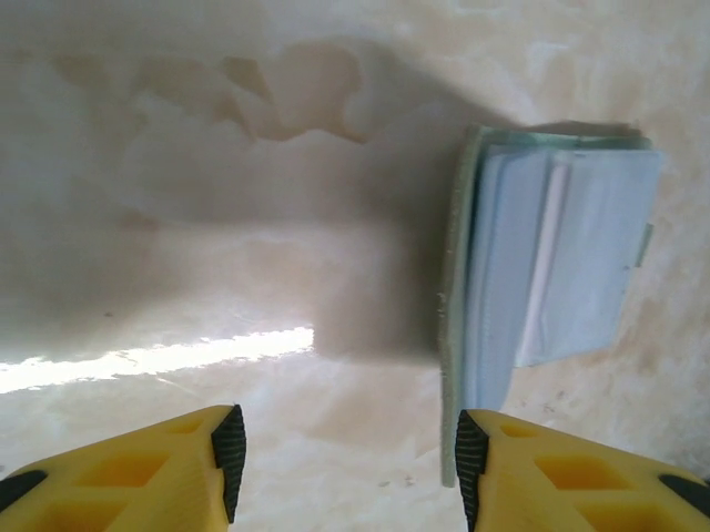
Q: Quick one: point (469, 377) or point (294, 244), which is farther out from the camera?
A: point (469, 377)
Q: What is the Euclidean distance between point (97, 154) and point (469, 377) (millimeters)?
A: 138 mm
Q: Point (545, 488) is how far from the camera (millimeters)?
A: 60 mm
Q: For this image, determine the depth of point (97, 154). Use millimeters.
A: 102 mm
